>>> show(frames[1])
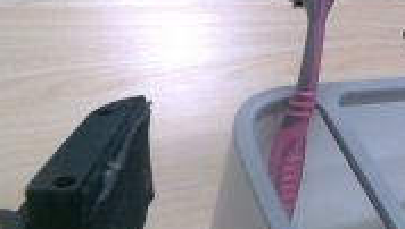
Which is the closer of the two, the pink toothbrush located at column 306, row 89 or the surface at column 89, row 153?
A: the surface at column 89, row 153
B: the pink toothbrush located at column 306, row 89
A

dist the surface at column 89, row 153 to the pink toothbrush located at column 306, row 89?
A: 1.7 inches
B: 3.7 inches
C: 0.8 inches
B

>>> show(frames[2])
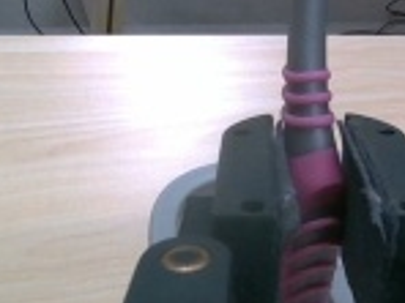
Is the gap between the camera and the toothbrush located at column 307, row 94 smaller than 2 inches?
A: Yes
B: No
B

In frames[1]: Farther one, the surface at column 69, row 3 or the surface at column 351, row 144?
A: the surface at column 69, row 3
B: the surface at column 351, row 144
A

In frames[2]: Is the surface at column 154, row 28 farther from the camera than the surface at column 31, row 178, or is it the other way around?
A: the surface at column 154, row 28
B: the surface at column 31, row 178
A

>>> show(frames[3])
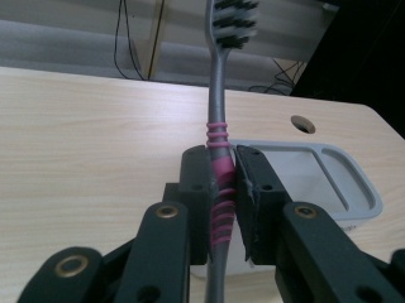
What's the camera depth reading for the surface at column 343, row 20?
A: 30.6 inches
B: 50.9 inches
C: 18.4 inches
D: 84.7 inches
B

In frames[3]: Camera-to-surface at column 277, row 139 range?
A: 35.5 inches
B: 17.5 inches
B

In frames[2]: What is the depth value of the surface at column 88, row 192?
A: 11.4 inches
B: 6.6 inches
A

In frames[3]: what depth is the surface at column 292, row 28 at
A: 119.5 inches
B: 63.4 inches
B

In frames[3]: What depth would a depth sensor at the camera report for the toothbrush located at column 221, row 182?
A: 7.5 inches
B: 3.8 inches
B

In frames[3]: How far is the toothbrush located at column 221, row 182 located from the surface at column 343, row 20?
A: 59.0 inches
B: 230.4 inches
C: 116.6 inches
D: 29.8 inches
A

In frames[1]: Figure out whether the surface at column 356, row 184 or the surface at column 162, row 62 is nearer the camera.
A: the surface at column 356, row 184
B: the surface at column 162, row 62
A

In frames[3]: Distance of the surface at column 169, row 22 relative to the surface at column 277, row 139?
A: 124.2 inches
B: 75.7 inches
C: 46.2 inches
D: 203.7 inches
C

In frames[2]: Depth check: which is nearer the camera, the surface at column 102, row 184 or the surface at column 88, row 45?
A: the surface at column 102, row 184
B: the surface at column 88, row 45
A

